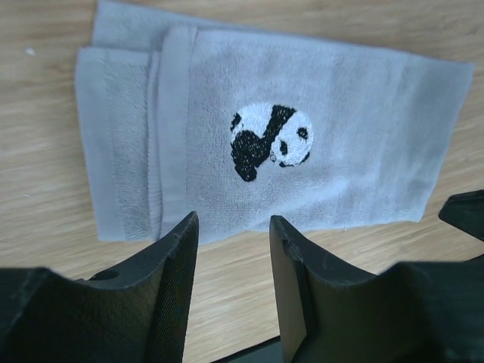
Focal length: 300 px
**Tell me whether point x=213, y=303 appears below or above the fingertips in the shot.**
Below

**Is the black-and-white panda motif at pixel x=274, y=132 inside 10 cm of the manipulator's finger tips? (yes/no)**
Yes

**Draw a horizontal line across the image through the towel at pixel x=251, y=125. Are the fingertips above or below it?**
Below

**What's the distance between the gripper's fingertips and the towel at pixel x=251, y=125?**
About 6.5 cm

